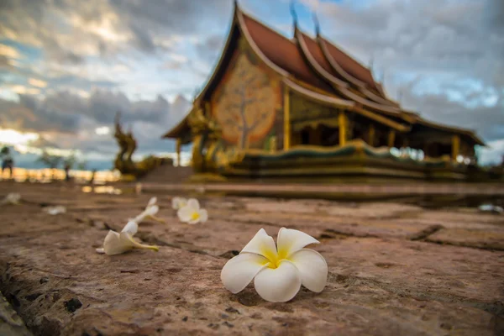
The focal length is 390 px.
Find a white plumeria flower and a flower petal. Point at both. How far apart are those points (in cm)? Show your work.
White plumeria flower: at (276, 266), depth: about 26.6 cm
Flower petal: at (241, 270), depth: about 26.1 cm
Difference across the image: about 2.4 cm
Depth difference = 26.6 - 26.1 = 0.5 cm
Total distance = sqrt(difference across the image^2 + depth difference^2) = sqrt(2.4^2 + 0.5^2) = 2.5 cm
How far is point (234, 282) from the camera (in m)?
0.260
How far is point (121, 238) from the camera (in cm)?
30.3
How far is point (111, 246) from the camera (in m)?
0.303
